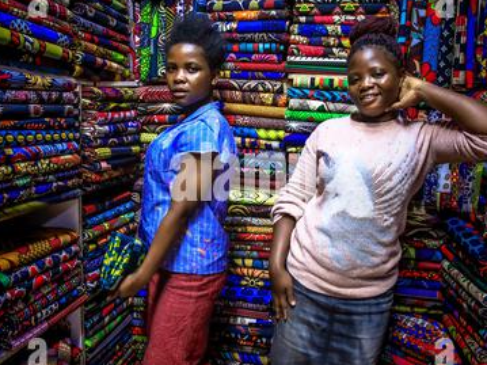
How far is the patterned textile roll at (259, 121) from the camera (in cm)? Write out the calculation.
Opposite edges: (227, 120), (285, 124)
Physical size ≈ 27.3 cm
Size in the image = √((285 − 227)² + (124 − 120)²) = 58 px
Focal length ≈ 390 px
Distance = focal length × physical size ÷ size in the image = 390 × 27.3 ÷ 58 = 183.6 cm
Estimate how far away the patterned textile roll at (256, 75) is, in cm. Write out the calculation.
Opposite edges: (220, 74), (285, 76)
Physical size ≈ 29.9 cm
Size in the image = √((285 − 220)² + (76 − 74)²) = 65 px
Distance = focal length × physical size ÷ size in the image = 390 × 29.9 ÷ 65 = 179.4 cm
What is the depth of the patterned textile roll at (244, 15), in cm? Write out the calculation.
Opposite edges: (209, 17), (289, 14)
Physical size ≈ 35.7 cm
Size in the image = √((289 − 209)² + (17 − 14)²) = 80 px
Distance = focal length × physical size ÷ size in the image = 390 × 35.7 ÷ 80 = 174.0 cm
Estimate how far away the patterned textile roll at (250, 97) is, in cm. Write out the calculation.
Opposite edges: (214, 95), (287, 100)
Physical size ≈ 33.7 cm
Size in the image = √((287 − 214)² + (100 − 95)²) = 73 px
Distance = focal length × physical size ÷ size in the image = 390 × 33.7 ÷ 73 = 180.0 cm
